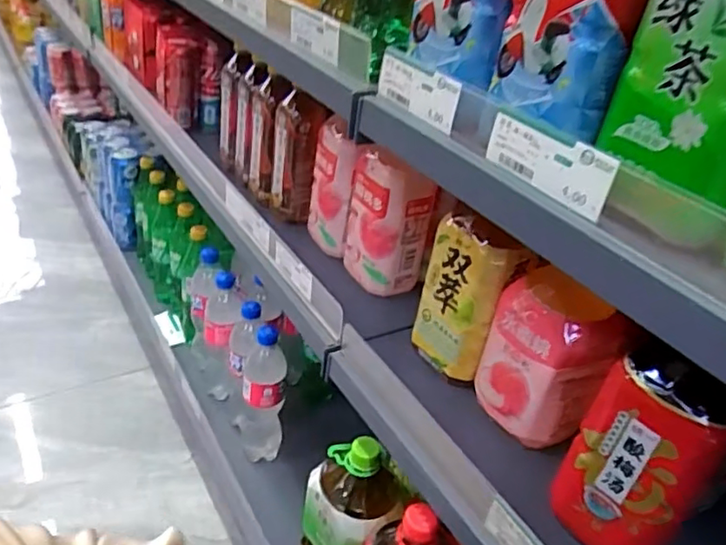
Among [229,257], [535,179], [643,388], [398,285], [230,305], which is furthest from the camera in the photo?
[229,257]

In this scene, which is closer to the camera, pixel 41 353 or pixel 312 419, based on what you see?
pixel 312 419

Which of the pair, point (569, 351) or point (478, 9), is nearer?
point (478, 9)

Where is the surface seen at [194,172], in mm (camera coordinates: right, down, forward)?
(-262, -157, 956)

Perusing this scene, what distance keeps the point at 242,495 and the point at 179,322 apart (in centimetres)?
38.0

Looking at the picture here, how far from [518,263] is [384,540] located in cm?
30.3

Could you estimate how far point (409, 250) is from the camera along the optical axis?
2.358 ft

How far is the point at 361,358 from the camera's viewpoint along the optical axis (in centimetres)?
64.3

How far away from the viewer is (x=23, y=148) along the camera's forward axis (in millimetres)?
2232

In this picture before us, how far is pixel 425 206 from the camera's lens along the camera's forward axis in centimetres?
68.9

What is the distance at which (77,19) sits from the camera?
1.533 metres

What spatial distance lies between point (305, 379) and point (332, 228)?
403mm

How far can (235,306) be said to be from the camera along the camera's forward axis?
1017 mm

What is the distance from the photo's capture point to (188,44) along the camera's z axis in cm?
104.3

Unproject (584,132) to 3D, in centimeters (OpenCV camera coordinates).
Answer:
(13.4, -8.5, 37.0)

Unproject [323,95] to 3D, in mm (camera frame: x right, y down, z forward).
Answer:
(-37, -164, 569)

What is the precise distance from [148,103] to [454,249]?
33.04 inches

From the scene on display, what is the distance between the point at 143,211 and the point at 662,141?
1.180m

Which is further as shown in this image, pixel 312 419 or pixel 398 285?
pixel 312 419

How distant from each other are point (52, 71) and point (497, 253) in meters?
1.898

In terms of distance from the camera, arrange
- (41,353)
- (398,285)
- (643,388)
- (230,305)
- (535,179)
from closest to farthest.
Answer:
(535,179)
(643,388)
(398,285)
(230,305)
(41,353)

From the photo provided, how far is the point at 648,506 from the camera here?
430mm

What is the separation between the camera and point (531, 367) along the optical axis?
52.7 centimetres
